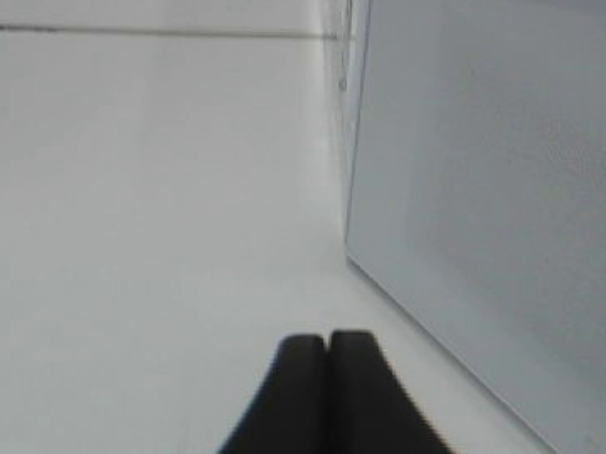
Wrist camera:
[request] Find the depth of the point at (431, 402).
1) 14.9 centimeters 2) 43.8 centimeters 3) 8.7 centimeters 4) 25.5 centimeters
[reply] 2
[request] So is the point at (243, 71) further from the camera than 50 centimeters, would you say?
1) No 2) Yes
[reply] 2
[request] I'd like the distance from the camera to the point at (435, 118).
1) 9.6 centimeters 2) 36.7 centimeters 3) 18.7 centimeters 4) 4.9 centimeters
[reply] 2
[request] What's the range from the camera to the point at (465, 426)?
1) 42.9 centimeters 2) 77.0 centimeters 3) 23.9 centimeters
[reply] 1
